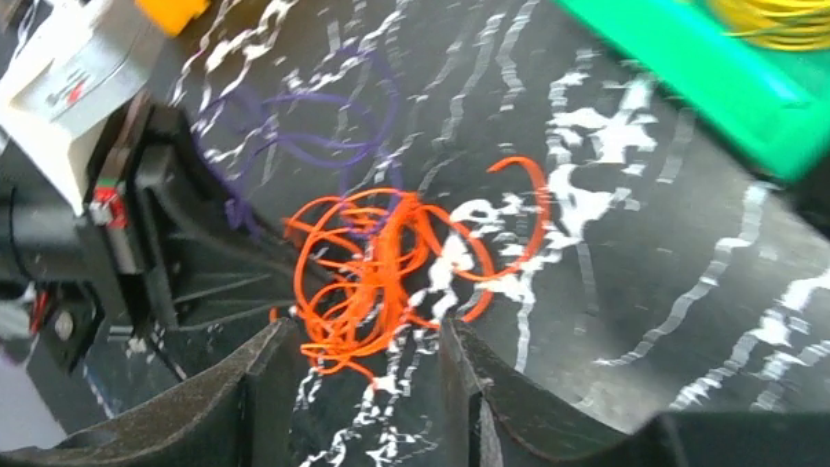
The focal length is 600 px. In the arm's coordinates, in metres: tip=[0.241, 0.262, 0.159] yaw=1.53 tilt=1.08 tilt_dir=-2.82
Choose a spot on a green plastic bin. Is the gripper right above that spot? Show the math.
Green plastic bin: at (786, 101)
Spot straight below the gripper: (548, 326)
Offset right in the image ≈ 0.094 m
Offset up in the image ≈ 0.072 m
Image right, in the arm's axes = (cos(yaw), sin(yaw)) = (cos(1.53), sin(1.53)) = (0.041, 0.999)
Image up, in the arm's axes = (-sin(yaw), cos(yaw)) = (-0.999, 0.041)
Move = offset right · image right + offset up · image up = 0.094 · (0.041, 0.999) + 0.072 · (-0.999, 0.041) = (-0.068, 0.097) m
New position = tip + move = (0.241, 0.262) + (-0.068, 0.097) = (0.173, 0.359) m
Distance to move = √((-0.068)² + 0.097²) = 0.118 m
Lined up (within 0.02 m)? 0.118 ≥ 0.02, so no
